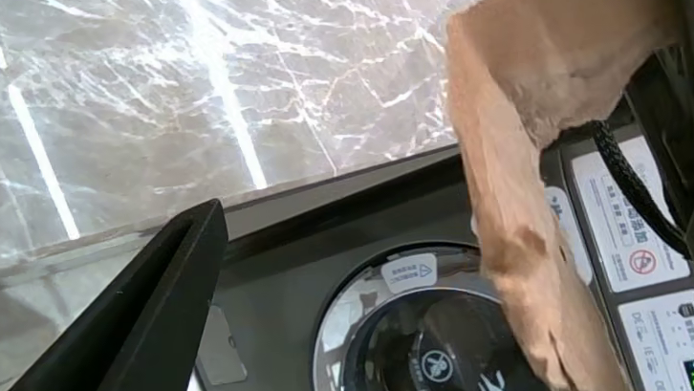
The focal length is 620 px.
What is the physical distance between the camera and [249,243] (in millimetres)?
1138

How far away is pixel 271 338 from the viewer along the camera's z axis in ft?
3.719

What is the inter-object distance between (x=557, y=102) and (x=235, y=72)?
0.293m

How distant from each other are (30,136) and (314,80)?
0.729ft

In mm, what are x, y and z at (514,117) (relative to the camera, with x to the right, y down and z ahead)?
(33, -15, 123)

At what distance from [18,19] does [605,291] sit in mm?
636

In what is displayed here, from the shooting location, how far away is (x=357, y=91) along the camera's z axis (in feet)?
1.620

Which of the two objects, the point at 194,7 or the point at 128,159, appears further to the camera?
the point at 194,7

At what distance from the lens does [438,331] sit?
92.4 cm

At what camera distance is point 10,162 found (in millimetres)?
260

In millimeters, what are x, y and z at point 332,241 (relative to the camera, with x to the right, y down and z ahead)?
(-24, 76, 1038)

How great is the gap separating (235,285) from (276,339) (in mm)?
128

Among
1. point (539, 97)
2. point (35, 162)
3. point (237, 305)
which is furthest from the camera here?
point (237, 305)

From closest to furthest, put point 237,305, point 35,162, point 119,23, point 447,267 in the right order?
point 35,162
point 119,23
point 447,267
point 237,305

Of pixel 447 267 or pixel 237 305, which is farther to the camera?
pixel 237 305

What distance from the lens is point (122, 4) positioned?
1.116 feet

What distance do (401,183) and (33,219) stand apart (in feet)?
2.290

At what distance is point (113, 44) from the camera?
324 millimetres

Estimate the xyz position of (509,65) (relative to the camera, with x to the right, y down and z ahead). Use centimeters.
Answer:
(3.0, -2.4, 11.8)

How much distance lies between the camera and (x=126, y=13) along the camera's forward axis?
338mm

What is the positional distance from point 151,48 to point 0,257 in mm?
145

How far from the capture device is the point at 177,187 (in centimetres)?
32.1

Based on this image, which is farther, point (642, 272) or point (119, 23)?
point (642, 272)
